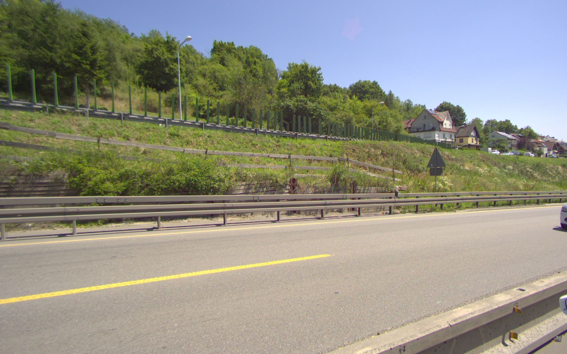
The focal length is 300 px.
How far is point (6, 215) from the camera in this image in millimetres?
6672

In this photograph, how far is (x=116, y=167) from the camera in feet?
31.9

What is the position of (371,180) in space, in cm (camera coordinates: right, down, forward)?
(463, 19, 1584)

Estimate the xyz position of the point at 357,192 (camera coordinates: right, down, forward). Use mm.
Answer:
(3106, 643, 12641)

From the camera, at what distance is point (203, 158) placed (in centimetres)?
1106

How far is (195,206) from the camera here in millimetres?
8873

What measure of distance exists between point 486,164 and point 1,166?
41398 millimetres

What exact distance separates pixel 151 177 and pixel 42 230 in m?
3.12

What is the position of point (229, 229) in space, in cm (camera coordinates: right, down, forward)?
(-153, 141, 838)

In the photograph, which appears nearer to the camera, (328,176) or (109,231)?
(109,231)

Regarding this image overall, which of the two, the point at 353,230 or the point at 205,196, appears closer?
the point at 353,230

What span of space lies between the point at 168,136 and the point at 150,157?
411 centimetres

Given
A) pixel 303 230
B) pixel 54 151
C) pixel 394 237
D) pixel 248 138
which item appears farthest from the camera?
pixel 248 138

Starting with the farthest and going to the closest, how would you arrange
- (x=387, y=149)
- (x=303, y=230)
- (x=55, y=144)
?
(x=387, y=149)
(x=55, y=144)
(x=303, y=230)

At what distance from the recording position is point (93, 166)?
30.6 feet

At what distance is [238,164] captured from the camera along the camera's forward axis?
12.1 m

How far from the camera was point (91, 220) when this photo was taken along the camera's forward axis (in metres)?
8.98

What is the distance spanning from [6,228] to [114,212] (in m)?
2.88

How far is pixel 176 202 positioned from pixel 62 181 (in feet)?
10.9

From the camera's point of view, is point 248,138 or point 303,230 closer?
point 303,230

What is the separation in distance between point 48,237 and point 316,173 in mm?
10402

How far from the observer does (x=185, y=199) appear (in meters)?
8.87

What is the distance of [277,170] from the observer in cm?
1427
